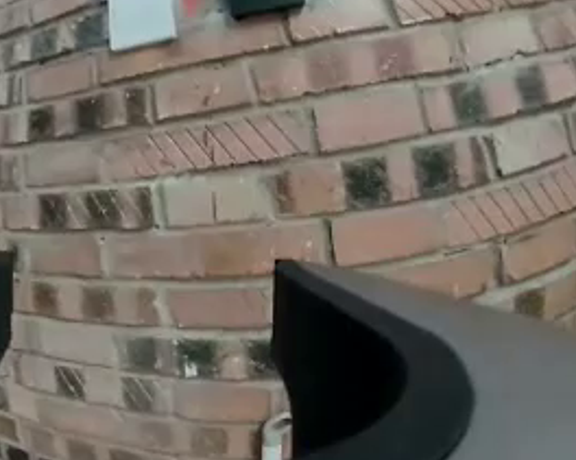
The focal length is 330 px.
Distance of the spot at pixel 182,31 from the lens?
1. 1.068 meters
2. 0.181 meters
3. 0.591 meters
4. 0.327 meters
4
Let me know the depth of the spot at pixel 173,75.
1. 0.176 meters
2. 0.335 meters
2
Judge whether the spot at pixel 162,258 lies more than 0.17 meters away from the camera.
1. Yes
2. No
1
how far away is the spot at pixel 79,288 from the camera in this shot
1. 0.375 meters
2. 0.136 meters
3. 0.622 meters
4. 0.226 meters
1
